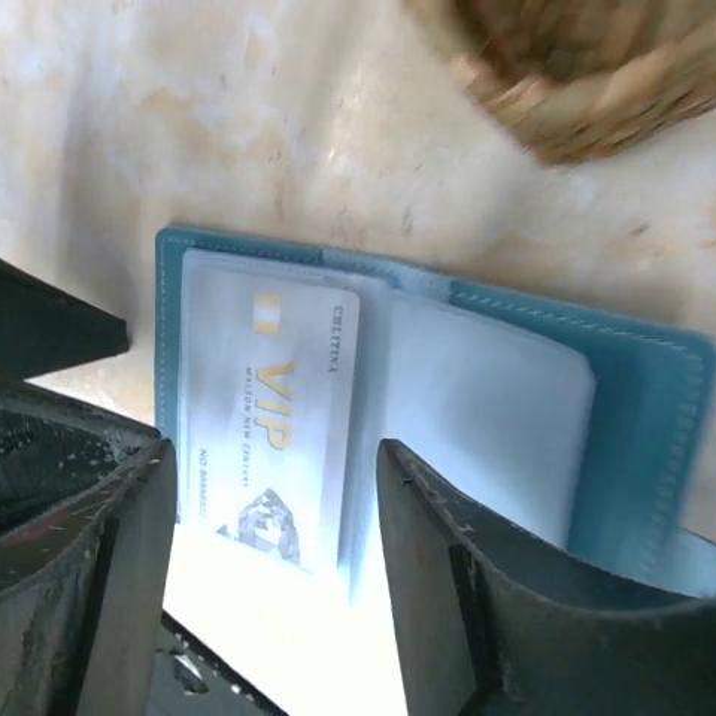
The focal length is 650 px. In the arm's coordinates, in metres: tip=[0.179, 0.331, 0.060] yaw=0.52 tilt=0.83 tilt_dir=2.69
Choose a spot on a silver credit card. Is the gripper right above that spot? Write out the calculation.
Silver credit card: pixel (269, 327)
Where the gripper would land: (340, 416)
Error right in the image ≈ -0.022 m
Error up in the image ≈ 0.023 m
Image right, in the arm's axes = (cos(yaw), sin(yaw)) = (cos(0.52), sin(0.52)) = (0.868, 0.497)
Image up, in the arm's axes = (-sin(yaw), cos(yaw)) = (-0.497, 0.868)
Move = error right × image right + error up × image up = -0.022 × (0.868, 0.497) + 0.023 × (-0.497, 0.868) = (-0.031, 0.009) m
Goal = tip + move = (0.179, 0.331) + (-0.031, 0.009) = (0.148, 0.340) m
Distance to move = √((-0.031)² + 0.009²) = 0.032 m
Lined up (within 0.02 m)? 0.032 ≥ 0.02, so no
